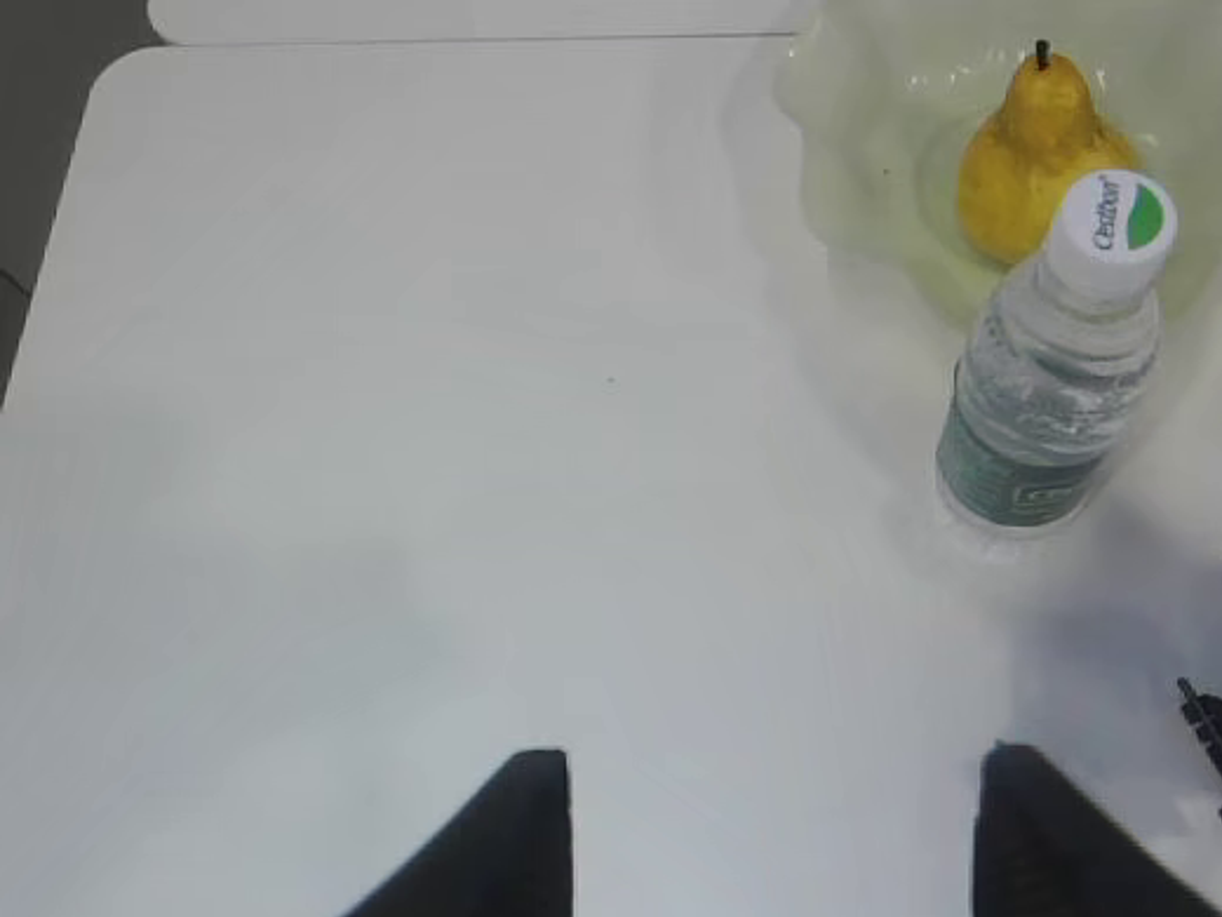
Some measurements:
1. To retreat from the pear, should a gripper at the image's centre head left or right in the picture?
left
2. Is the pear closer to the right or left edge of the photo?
right
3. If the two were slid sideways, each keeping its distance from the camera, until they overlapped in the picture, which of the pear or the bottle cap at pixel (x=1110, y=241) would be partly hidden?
the pear
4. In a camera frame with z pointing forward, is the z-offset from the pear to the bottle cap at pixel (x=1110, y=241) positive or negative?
negative
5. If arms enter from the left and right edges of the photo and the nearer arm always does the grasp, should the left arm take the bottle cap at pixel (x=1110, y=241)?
no
